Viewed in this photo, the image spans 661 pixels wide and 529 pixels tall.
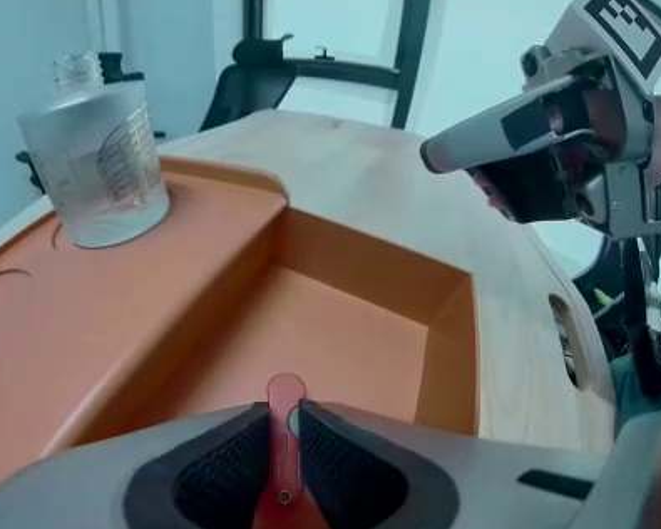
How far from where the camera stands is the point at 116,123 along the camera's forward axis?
0.238 feet

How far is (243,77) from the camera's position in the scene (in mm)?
992

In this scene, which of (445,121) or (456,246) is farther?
(445,121)

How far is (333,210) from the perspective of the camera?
0.301 metres

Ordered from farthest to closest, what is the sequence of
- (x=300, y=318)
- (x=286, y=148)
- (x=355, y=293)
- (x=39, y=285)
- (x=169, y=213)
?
(x=286, y=148)
(x=355, y=293)
(x=300, y=318)
(x=169, y=213)
(x=39, y=285)

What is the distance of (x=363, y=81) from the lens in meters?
1.184

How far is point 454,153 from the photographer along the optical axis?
0.138 m

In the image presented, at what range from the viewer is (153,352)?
2.88 inches

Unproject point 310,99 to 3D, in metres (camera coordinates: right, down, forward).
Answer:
(-0.080, -0.944, 1.322)

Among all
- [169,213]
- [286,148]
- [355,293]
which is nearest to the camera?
[169,213]

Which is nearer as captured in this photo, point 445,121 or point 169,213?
point 169,213

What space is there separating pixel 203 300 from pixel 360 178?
0.355 metres

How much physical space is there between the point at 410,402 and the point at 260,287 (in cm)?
12.6

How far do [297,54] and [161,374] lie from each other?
65.07 inches

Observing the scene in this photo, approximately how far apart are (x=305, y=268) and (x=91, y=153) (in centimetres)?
15.1

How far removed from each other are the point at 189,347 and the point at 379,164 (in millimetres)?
457

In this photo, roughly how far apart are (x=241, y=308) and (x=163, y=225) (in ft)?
0.244

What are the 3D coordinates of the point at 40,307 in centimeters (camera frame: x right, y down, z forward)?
(-12.0, 1.7, 6.3)

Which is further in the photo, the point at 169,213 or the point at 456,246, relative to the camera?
the point at 456,246

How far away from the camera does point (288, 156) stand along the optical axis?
429 mm

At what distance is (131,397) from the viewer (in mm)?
68

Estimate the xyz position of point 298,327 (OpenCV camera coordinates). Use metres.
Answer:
(-0.020, 0.042, 0.163)

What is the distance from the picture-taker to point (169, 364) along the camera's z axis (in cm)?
9.3
